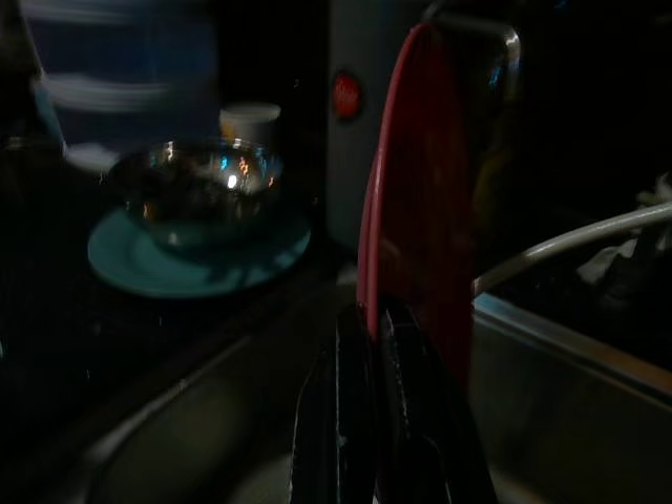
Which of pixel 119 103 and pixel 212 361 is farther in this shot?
pixel 119 103

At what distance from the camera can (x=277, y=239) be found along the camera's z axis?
438mm

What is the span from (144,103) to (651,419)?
0.641 m

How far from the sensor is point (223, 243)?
0.400 metres

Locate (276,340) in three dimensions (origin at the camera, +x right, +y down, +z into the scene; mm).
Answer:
(-57, 89, 395)

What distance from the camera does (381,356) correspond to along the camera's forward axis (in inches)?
3.35

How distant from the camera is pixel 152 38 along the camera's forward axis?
0.536 m

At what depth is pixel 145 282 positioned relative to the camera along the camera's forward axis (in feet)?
1.216

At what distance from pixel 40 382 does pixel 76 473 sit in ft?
0.212

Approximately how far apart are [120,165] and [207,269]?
5.72 inches

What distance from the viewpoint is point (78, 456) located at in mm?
268

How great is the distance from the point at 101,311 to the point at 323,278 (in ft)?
0.654

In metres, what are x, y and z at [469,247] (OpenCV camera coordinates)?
(0.070, 0.001, 0.226)

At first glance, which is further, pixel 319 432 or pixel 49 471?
pixel 49 471

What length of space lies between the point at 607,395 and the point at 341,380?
36.7 centimetres

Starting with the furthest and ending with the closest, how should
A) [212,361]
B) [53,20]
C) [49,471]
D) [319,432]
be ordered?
[53,20], [212,361], [49,471], [319,432]

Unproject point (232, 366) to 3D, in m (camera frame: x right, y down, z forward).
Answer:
(-0.091, 0.106, 0.365)

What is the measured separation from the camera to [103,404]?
28.6cm

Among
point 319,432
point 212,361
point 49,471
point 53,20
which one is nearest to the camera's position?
point 319,432

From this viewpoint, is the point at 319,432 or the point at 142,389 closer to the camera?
the point at 319,432

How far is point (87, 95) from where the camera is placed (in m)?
0.541

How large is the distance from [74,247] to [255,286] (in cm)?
19.0

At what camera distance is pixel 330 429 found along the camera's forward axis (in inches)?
2.68
